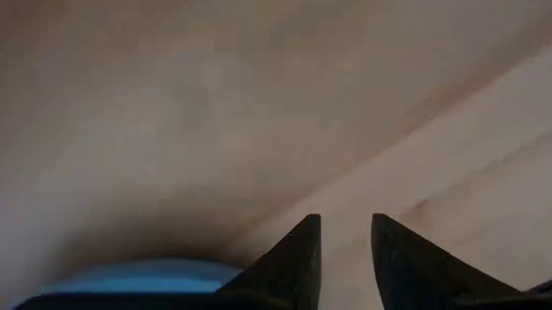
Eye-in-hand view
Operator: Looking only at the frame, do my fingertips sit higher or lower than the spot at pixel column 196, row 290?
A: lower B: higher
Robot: B: higher
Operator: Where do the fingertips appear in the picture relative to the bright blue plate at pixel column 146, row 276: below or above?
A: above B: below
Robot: A: above
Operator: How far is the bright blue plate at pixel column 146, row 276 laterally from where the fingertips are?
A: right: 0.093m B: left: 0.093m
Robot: B: left: 0.093m
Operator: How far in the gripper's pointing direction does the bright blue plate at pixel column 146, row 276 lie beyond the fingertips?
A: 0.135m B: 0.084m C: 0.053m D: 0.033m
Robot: D: 0.033m
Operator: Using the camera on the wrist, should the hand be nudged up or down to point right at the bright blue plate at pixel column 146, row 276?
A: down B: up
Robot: A: down
